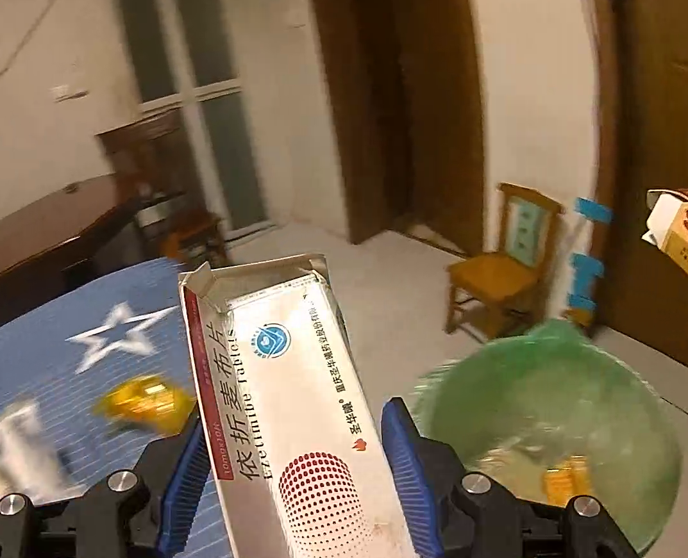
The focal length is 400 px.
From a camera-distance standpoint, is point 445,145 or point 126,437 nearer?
point 126,437

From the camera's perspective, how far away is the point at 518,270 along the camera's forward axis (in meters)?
1.284

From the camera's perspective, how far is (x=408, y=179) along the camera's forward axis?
2319 mm

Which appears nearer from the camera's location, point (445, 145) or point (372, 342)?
point (372, 342)

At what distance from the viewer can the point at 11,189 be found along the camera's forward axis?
57.52 inches

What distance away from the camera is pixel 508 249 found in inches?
52.84

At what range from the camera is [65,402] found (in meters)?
0.342

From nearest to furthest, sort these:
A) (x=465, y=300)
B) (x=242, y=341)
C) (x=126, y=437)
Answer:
(x=242, y=341)
(x=126, y=437)
(x=465, y=300)

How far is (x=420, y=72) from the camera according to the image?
1785mm

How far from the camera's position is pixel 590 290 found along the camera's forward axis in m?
1.134

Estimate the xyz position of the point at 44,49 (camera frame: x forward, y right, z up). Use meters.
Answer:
(1.323, -1.478, 1.243)

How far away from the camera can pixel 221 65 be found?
203.2 centimetres

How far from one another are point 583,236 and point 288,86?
1.744 meters

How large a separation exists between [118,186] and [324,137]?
113.9 cm

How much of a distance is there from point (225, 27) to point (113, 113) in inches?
33.56

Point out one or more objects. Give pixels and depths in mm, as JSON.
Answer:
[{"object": "small wooden chair", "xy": [506, 267], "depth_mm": 1303}, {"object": "green bin", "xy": [558, 421], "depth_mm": 370}, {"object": "white carton", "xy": [19, 446], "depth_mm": 225}, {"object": "yellow wrapper", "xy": [147, 402], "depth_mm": 298}, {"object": "brown table", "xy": [13, 254], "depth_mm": 836}]

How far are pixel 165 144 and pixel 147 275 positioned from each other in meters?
1.585

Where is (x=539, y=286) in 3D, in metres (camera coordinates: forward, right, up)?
(1.250, 0.681, -0.015)
